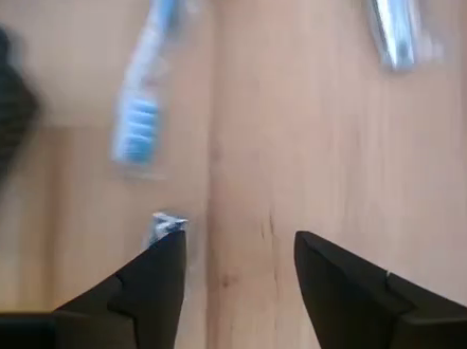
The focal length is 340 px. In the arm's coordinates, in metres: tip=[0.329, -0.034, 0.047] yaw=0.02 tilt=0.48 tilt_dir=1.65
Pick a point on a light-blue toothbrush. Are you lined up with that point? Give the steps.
Light-blue toothbrush: pixel (142, 121)
Spot straight below the gripper: (236, 244)
Error right in the picture: about -0.044 m
Error up in the picture: about 0.058 m
Picture right, in the arm's axes = (cos(yaw), sin(yaw)) = (cos(0.02), sin(0.02)) = (1.000, 0.020)
Picture up, in the arm's axes = (-sin(yaw), cos(yaw)) = (-0.020, 1.000)
Move = error right * picture right + error up * picture up = -0.044 * (1.000, 0.020) + 0.058 * (-0.020, 1.000) = (-0.045, 0.057) m
Goal = tip + move = (0.329, -0.034) + (-0.045, 0.057) = (0.284, 0.023) m
Length of the move = sqrt((-0.045)^2 + 0.057^2) = 0.073 m
Lined up (within 0.02 m)? 0.073 >= 0.02, so no
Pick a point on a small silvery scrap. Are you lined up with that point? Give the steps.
Small silvery scrap: pixel (166, 220)
Spot straight below the gripper: (236, 244)
Error right in the picture: about -0.033 m
Error up in the picture: about 0.011 m
Picture right, in the arm's axes = (cos(yaw), sin(yaw)) = (cos(0.02), sin(0.02)) = (1.000, 0.020)
Picture up, in the arm's axes = (-sin(yaw), cos(yaw)) = (-0.020, 1.000)
Move = error right * picture right + error up * picture up = -0.033 * (1.000, 0.020) + 0.011 * (-0.020, 1.000) = (-0.033, 0.010) m
Goal = tip + move = (0.329, -0.034) + (-0.033, 0.010) = (0.296, -0.024) m
Length of the move = sqrt((-0.033)^2 + 0.010^2) = 0.034 m
Lined up (within 0.02 m)? 0.034 >= 0.02, so no
